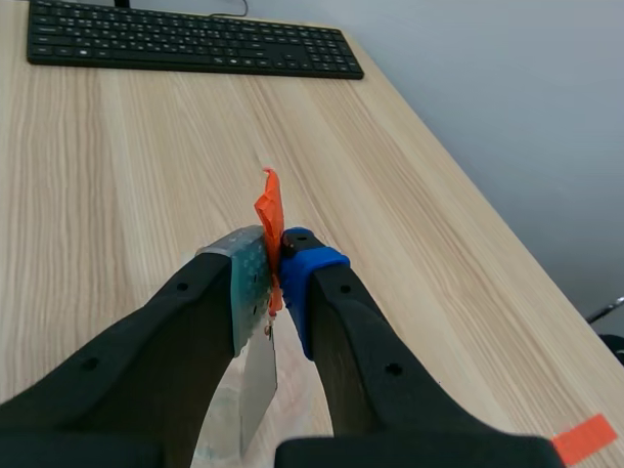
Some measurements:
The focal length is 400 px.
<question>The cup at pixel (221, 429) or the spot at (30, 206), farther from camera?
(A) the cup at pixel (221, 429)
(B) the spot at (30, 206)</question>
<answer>B</answer>
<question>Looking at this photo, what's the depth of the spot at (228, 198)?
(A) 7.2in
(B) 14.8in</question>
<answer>B</answer>
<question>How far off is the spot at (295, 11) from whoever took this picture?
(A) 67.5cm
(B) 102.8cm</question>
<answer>A</answer>
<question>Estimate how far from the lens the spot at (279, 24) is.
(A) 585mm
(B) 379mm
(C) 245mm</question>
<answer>A</answer>
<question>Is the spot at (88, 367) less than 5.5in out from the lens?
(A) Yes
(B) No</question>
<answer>A</answer>
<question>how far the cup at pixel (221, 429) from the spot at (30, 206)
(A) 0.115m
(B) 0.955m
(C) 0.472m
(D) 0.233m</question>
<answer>D</answer>
